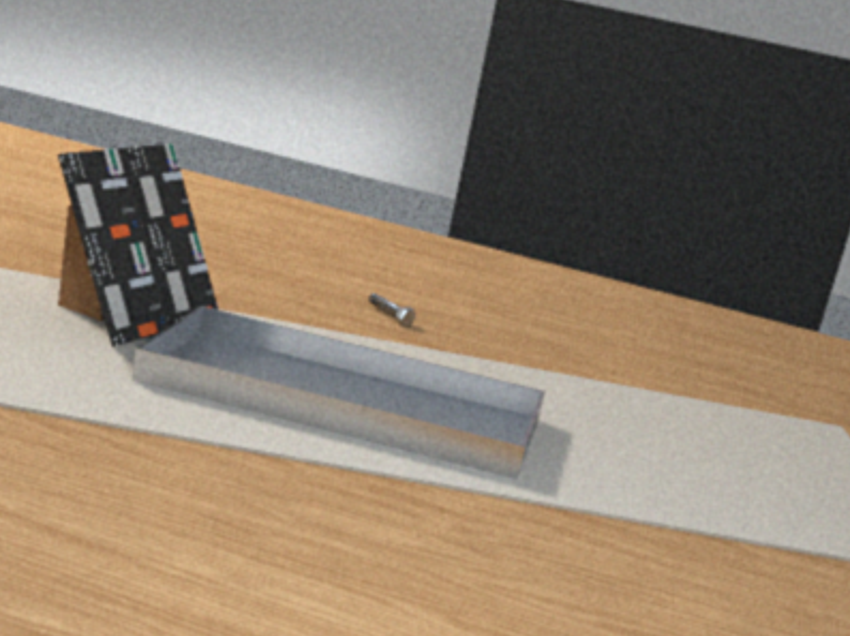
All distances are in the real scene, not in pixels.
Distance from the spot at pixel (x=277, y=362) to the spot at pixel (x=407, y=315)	15.9 centimetres
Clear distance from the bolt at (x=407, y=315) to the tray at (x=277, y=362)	12.6 centimetres
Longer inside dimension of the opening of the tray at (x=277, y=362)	21.0 centimetres
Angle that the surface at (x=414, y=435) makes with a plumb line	0 degrees
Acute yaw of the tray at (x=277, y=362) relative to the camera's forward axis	82 degrees
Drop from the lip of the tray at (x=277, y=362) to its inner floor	1.6 centimetres
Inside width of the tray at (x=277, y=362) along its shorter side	9.6 centimetres
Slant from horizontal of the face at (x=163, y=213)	62 degrees
